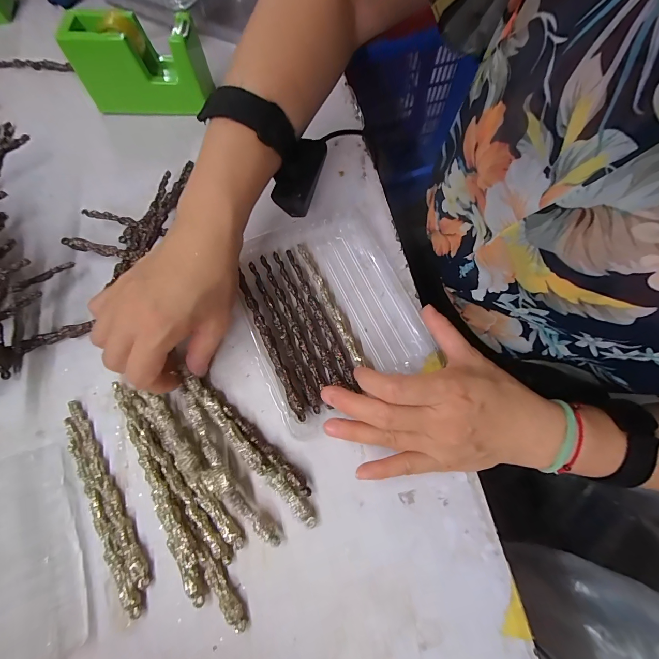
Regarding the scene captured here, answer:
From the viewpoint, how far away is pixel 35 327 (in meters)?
0.30

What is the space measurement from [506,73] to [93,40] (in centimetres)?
38.1

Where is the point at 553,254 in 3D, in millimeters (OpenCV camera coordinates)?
(140, -47, 205)

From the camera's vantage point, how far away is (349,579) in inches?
9.49

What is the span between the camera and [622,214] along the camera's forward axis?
17.6cm

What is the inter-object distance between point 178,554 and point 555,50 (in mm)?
399

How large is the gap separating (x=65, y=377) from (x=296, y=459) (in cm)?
21.6

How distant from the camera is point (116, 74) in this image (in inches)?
13.59

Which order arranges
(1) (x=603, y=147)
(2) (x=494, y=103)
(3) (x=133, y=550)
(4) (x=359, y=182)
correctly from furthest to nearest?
(4) (x=359, y=182)
(3) (x=133, y=550)
(2) (x=494, y=103)
(1) (x=603, y=147)

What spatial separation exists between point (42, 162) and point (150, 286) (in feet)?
0.91

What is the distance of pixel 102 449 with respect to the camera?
268mm

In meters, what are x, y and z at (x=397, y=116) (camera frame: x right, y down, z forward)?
(0.242, -0.760, 1.162)

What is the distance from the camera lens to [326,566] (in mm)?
244

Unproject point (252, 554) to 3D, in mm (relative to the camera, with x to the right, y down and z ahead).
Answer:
(-58, 169, 245)

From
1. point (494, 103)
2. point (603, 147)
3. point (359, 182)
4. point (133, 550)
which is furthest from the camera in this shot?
point (359, 182)

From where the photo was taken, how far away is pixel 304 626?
0.23 m

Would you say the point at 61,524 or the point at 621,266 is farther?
the point at 61,524

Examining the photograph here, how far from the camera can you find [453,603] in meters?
0.23

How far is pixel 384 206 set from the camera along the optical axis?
34.9 centimetres

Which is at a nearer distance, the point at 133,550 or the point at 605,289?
the point at 605,289

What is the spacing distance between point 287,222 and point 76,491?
29.3 cm

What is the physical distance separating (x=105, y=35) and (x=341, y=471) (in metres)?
0.47
